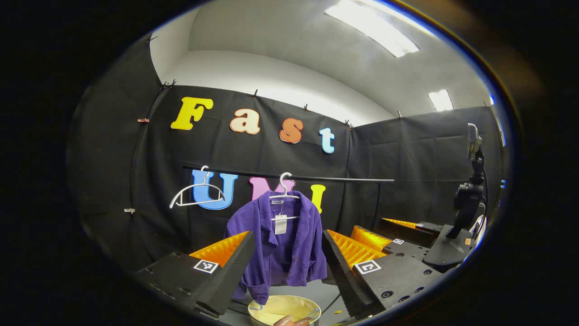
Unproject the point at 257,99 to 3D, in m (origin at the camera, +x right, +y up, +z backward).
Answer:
(-0.267, 0.640, -1.117)

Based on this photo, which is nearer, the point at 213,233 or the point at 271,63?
the point at 213,233

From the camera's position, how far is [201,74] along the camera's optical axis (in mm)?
1149

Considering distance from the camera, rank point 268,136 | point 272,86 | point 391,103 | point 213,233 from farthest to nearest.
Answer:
point 391,103 → point 272,86 → point 268,136 → point 213,233

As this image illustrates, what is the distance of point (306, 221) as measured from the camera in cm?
50.9

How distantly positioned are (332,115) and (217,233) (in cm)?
167.5

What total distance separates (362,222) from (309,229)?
0.933m

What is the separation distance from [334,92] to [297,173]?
164.6 centimetres

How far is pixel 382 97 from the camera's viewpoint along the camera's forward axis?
2.076 m

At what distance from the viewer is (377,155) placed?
103.3 cm

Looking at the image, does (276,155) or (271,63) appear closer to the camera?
(276,155)

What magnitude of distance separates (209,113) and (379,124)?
4.650 ft

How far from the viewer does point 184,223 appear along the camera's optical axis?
76.1cm

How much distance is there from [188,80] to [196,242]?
181.3 centimetres

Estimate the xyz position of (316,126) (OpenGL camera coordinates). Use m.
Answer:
(0.269, 0.413, -1.308)

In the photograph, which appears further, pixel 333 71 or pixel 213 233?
pixel 333 71

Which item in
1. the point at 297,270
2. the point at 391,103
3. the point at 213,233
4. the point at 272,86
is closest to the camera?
the point at 297,270

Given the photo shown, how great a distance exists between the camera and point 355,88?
208.9 centimetres

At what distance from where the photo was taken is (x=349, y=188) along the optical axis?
133.7cm

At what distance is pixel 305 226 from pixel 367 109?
2.495 m

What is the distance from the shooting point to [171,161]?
782 millimetres

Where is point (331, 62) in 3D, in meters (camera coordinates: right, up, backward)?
(0.657, 1.770, -1.622)

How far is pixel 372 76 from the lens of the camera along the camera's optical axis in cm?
165.1
